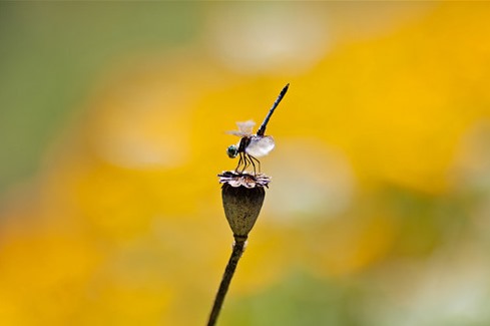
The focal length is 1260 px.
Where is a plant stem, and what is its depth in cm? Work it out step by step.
Location: (226, 278)
Edges: (209, 325), (241, 237)
Span in the image = √((241 - 209)² + (325 - 237)²) = 94 px
Physical span ≈ 3.8 cm
Distance from the camera = focal length × physical span / span in the image = 1260 × 3.8 / 94 = 50.9 cm
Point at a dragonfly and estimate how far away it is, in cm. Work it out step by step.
Location: (254, 140)
Edges: (235, 171), (288, 83)
Span in the image = √((288 - 235)² + (171 - 83)²) = 103 px
Physical span ≈ 4.4 cm
Distance from the camera = focal length × physical span / span in the image = 1260 × 4.4 / 103 = 53.8 cm
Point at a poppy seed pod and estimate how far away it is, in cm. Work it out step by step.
Location: (242, 200)
Edges: (240, 238), (245, 173)
Span in the image = √((245 - 240)² + (238 - 173)²) = 65 px
Physical span ≈ 2.7 cm
Distance from the camera = focal length × physical span / span in the image = 1260 × 2.7 / 65 = 52.3 cm
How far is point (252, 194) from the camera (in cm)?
52.7
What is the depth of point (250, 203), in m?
0.524
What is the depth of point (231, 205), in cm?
52.6
